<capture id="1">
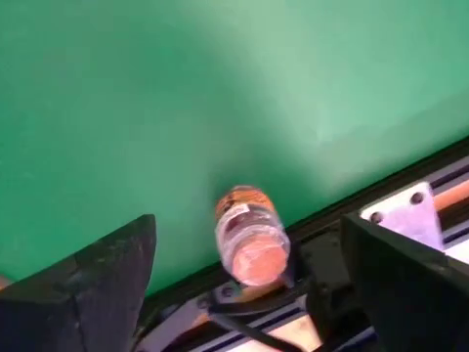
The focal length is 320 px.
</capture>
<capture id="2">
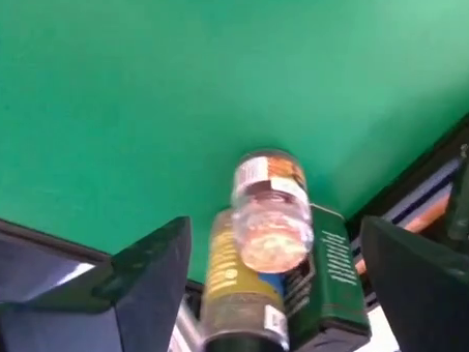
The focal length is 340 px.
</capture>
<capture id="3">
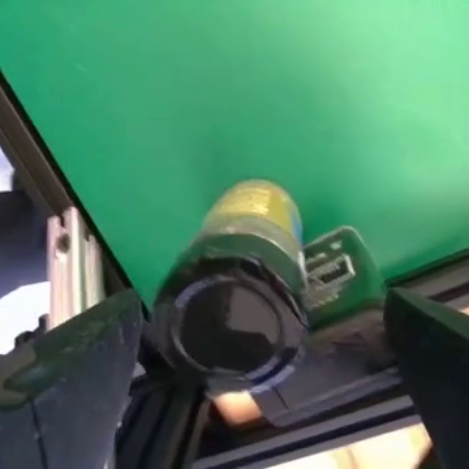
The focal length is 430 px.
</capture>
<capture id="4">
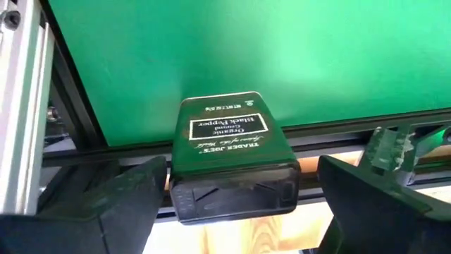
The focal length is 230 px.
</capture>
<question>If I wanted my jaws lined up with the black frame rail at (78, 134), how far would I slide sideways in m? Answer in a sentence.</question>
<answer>Measured left/right from the fingertips, the black frame rail at (78, 134) sits 0.122m to the left.</answer>
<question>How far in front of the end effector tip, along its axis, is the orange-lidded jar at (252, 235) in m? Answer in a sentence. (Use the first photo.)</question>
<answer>The approach depth from the fingertips to the orange-lidded jar at (252, 235) is about 0.059m.</answer>
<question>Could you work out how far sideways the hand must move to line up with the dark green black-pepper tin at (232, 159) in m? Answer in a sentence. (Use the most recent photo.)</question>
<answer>The sideways correction needed to align the end effector with the dark green black-pepper tin at (232, 159) is 0.007m to the left.</answer>
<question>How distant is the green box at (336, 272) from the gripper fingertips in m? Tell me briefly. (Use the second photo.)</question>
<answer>Distance from the fingertips to the green box at (336, 272): 0.083m.</answer>
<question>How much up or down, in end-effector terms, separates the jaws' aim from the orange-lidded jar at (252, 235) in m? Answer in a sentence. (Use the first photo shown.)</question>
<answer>Viewed through the wrist-mounted camera, the orange-lidded jar at (252, 235) is displaced vertically from the gripper's boresight by 0.037m down.</answer>
